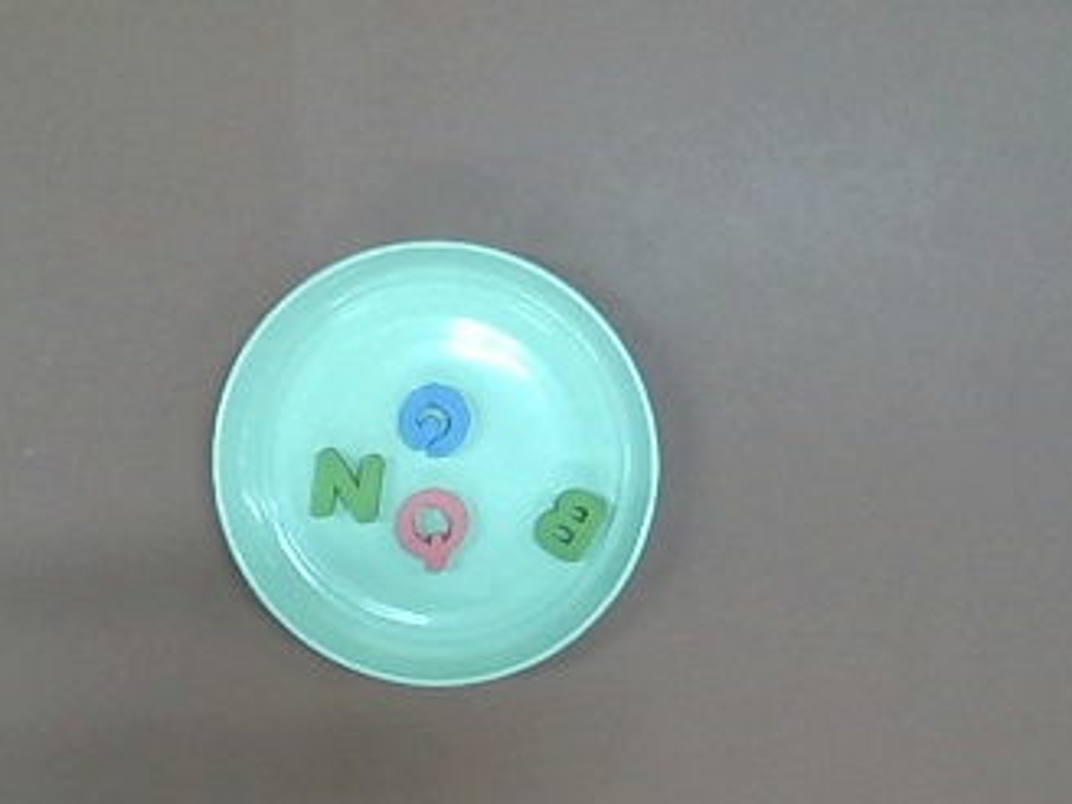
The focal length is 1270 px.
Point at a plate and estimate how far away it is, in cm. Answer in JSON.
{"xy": [433, 446], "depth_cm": 58.1}
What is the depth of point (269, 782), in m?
0.615
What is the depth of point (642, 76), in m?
0.558
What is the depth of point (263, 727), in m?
0.610
